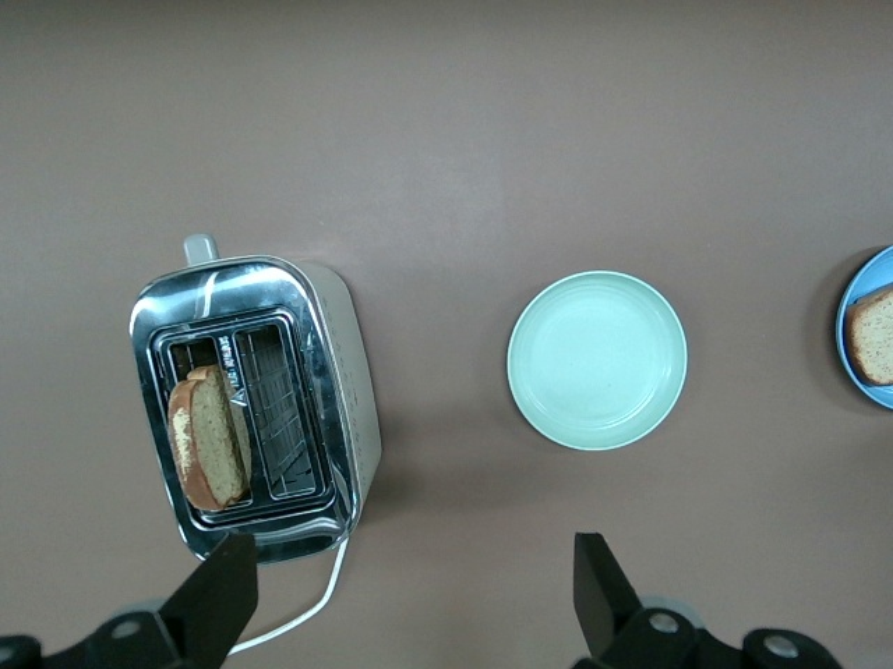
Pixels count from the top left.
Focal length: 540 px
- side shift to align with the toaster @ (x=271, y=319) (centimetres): 12.9 to the left
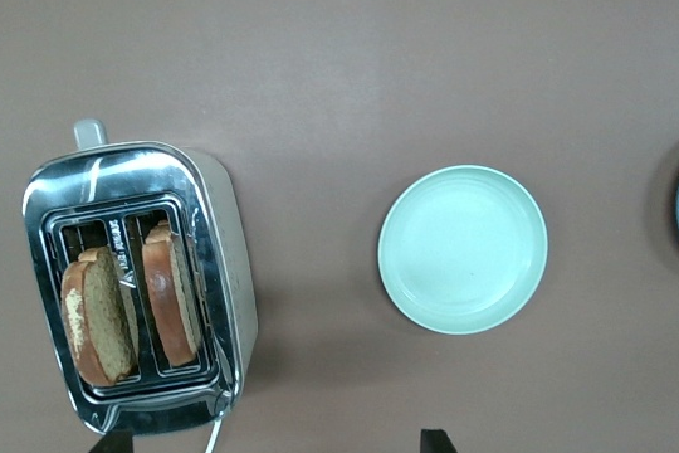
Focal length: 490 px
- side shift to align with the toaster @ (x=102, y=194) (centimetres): 15.4 to the left
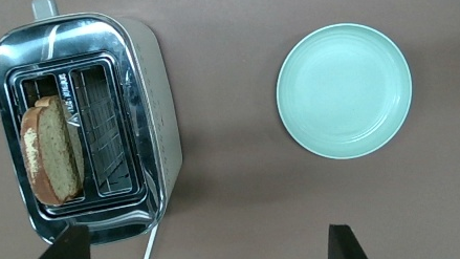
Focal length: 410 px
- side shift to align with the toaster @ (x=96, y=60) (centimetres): 13.3 to the left
